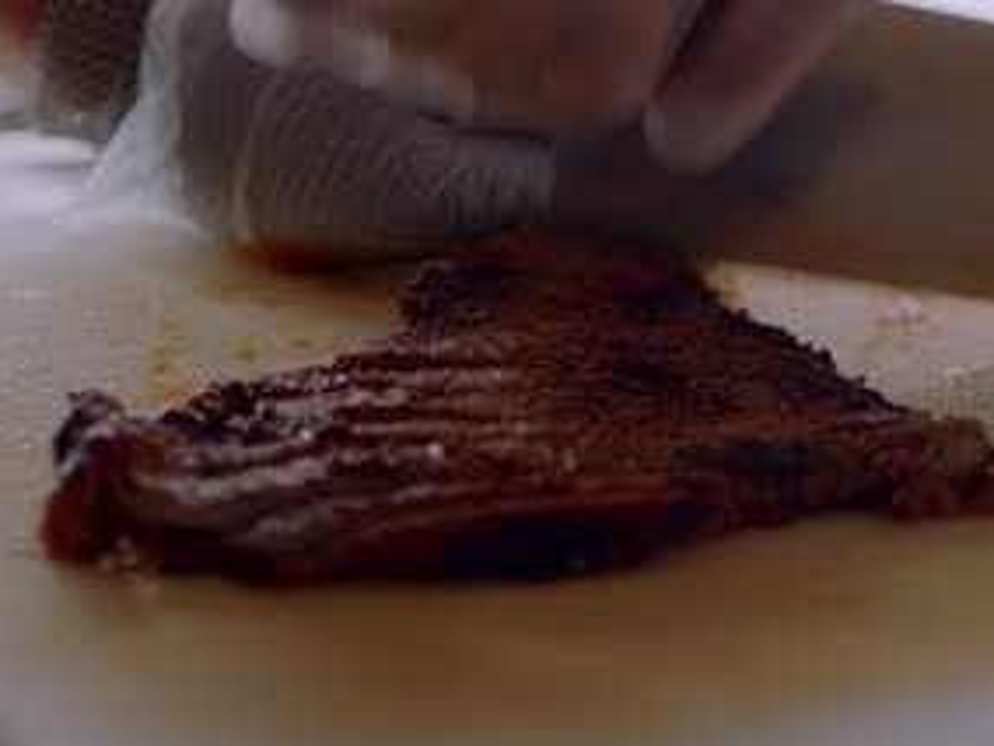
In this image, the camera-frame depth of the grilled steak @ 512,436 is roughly 70cm.
